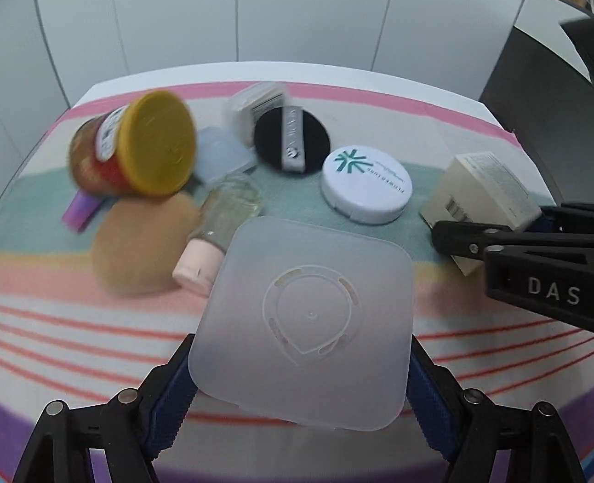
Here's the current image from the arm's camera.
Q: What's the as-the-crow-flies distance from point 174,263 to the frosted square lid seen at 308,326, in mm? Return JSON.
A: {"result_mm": 69}
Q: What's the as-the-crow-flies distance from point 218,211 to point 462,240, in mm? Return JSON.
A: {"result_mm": 124}
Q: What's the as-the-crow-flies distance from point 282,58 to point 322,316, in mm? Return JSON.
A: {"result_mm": 986}
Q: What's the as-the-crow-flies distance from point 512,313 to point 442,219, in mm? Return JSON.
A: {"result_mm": 78}
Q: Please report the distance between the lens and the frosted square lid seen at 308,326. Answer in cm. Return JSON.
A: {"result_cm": 9.7}
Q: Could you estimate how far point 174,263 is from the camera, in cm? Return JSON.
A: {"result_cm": 12.2}
